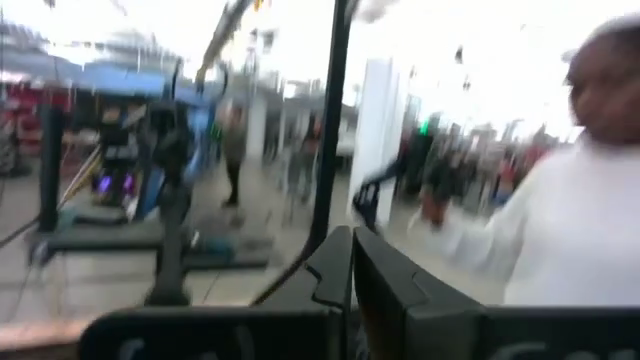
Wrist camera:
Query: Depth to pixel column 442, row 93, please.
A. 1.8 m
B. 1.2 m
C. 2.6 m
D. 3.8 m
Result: D
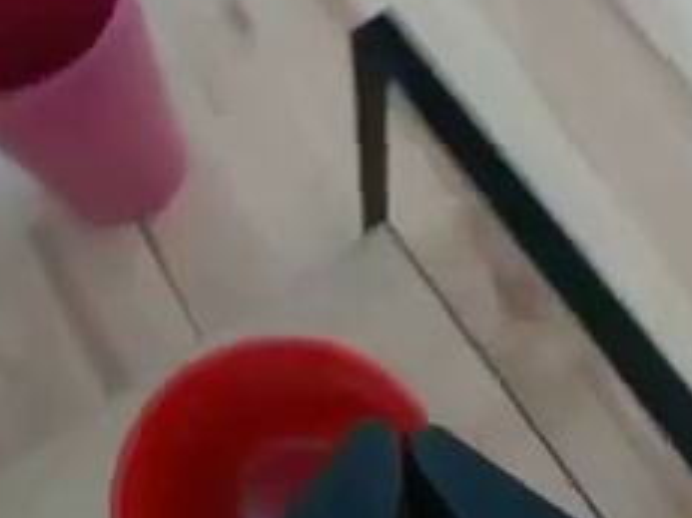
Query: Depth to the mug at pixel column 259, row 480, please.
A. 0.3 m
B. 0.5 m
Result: A
